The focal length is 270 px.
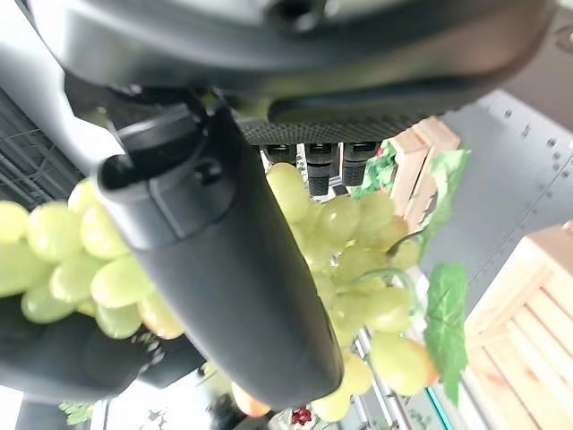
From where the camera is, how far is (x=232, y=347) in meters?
0.067

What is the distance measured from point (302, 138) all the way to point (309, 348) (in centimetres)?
6.0

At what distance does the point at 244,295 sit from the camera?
0.061 meters

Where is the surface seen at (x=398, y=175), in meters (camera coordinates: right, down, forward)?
(0.255, -0.106, 0.606)

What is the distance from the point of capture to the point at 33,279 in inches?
4.03

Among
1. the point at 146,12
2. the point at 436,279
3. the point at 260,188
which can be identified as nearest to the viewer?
the point at 146,12

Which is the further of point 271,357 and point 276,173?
point 276,173

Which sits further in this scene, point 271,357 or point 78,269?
point 78,269

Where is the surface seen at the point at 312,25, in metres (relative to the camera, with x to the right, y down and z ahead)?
(0.004, -0.030, 0.042)

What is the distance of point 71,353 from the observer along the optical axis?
0.109m

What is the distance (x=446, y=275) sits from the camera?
12.6cm

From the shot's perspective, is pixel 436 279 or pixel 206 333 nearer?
pixel 206 333

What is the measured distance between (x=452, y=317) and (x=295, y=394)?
3.29 inches

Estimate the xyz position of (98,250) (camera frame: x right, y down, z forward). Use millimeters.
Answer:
(-73, 11, 106)

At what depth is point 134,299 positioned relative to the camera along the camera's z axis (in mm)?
109

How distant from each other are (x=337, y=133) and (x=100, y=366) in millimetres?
137

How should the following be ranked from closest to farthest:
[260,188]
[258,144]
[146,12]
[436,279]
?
1. [146,12]
2. [260,188]
3. [258,144]
4. [436,279]

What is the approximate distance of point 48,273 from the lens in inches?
4.18

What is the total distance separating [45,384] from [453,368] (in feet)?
0.558

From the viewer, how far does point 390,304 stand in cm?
11.1

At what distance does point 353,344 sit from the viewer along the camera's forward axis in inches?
4.94

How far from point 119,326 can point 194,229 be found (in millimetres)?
98

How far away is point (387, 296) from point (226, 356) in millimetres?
72
